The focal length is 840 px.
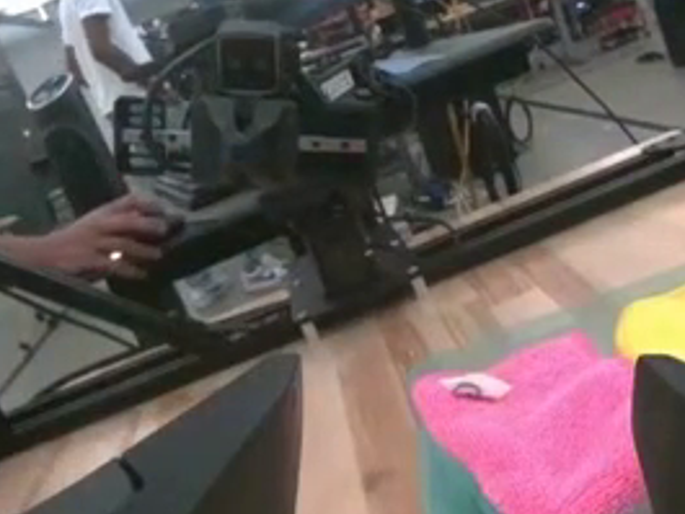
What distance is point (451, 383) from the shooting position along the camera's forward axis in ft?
1.339

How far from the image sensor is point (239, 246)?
1157mm

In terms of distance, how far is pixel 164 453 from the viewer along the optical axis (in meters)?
0.076

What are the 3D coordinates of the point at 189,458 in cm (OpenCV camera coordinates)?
(-1.3, 1.8, 7.5)

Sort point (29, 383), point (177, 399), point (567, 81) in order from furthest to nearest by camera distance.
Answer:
point (567, 81)
point (29, 383)
point (177, 399)

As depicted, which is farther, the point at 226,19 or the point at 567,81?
the point at 567,81

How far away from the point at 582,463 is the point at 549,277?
0.372 meters

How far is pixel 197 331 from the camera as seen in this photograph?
0.780 meters

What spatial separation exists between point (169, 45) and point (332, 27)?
1.729ft

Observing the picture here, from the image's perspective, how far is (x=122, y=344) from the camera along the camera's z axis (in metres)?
0.815

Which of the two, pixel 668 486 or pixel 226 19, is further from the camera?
pixel 226 19

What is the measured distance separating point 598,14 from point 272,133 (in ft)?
14.857

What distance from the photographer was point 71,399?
800 mm

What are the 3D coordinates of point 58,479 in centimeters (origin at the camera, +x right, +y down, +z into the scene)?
(-22.6, 17.7, 68.5)

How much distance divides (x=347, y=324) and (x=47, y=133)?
4.644ft

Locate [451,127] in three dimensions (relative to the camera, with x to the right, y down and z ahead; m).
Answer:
(0.163, -0.193, 1.242)

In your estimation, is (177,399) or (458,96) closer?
(177,399)

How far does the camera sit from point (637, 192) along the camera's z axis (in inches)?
30.80

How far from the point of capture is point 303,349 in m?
0.740

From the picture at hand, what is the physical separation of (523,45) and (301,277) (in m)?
0.637

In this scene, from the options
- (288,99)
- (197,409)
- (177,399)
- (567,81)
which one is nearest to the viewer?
(197,409)

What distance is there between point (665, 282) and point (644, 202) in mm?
256

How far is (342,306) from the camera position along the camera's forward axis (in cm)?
75.5
